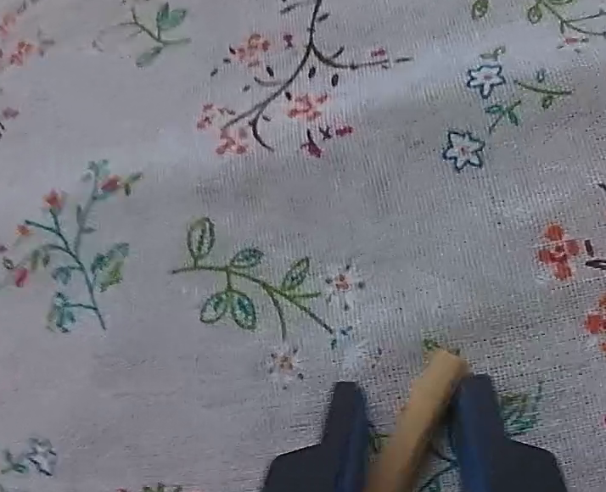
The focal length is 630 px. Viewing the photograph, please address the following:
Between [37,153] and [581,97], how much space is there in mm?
147

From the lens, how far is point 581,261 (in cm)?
12.1

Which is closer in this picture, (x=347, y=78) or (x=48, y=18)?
(x=347, y=78)

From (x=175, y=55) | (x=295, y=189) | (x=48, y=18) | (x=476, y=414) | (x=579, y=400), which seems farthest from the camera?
(x=48, y=18)

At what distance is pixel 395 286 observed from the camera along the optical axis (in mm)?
131

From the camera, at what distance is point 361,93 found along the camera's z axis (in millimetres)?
147

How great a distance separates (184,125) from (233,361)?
62mm

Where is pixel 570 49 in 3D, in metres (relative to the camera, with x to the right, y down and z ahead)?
(0.062, -0.046, 0.134)

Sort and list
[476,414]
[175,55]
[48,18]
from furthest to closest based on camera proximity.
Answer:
[48,18]
[175,55]
[476,414]

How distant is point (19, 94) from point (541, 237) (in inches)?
6.27

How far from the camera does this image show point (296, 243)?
0.14 m

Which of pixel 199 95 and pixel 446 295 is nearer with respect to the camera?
pixel 446 295

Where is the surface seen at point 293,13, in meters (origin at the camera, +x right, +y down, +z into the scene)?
(-0.004, -0.062, 0.162)

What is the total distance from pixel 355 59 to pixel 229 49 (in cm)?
3.6

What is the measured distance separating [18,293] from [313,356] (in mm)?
85

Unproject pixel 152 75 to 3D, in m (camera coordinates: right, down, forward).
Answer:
(-0.043, -0.046, 0.169)

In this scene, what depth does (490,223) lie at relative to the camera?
12.8 centimetres

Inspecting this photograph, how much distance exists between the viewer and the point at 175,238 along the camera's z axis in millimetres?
149

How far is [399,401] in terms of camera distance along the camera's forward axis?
12.5 centimetres

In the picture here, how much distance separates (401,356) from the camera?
0.415 ft

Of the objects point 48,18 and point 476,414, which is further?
point 48,18

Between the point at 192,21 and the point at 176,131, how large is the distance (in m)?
0.04

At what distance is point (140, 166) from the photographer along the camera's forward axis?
159 mm
